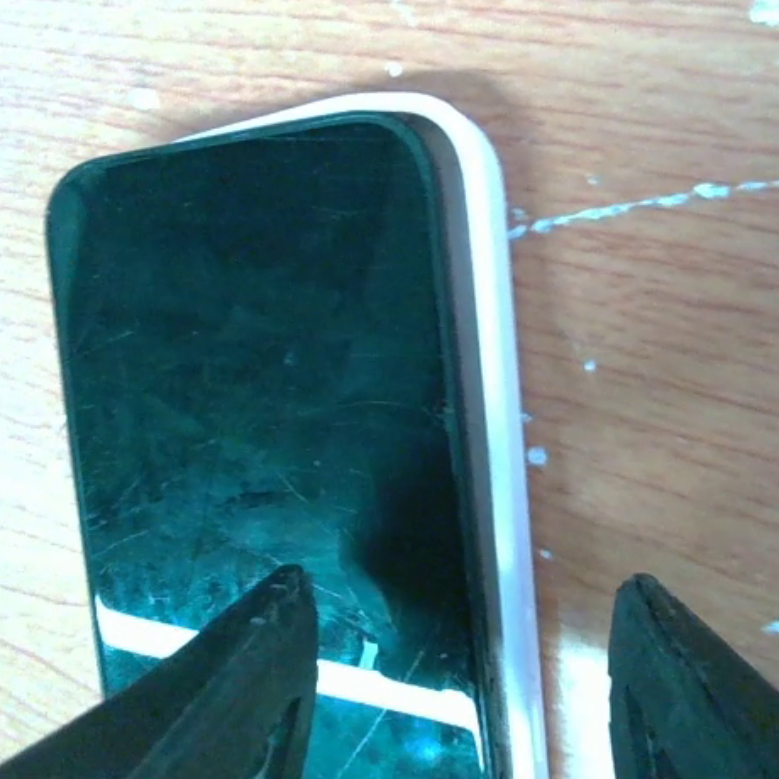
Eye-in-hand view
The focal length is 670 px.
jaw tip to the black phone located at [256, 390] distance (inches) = 2
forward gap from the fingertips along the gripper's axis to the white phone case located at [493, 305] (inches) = 1
